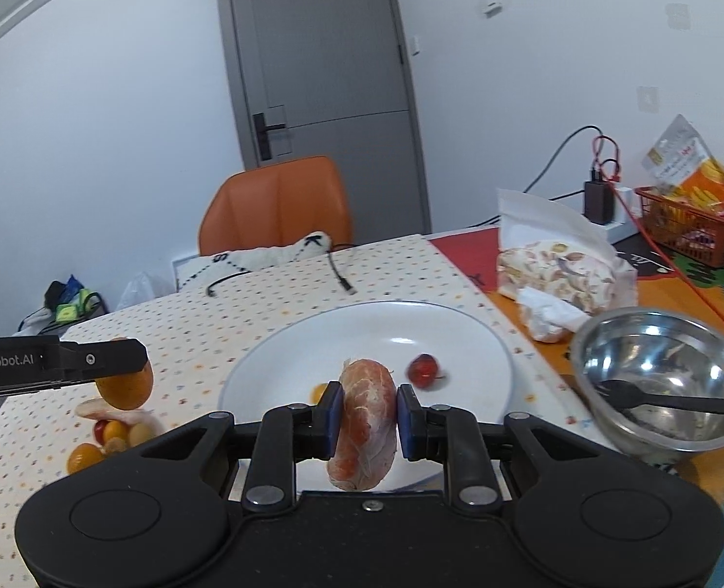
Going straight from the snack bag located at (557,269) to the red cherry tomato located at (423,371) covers 0.17 meters.
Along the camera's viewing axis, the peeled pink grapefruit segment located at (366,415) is 0.12 meters out.
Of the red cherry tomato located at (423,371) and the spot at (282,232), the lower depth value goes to the red cherry tomato located at (423,371).
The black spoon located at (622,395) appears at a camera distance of 0.20 meters.
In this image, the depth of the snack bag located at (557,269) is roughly 0.31 meters.
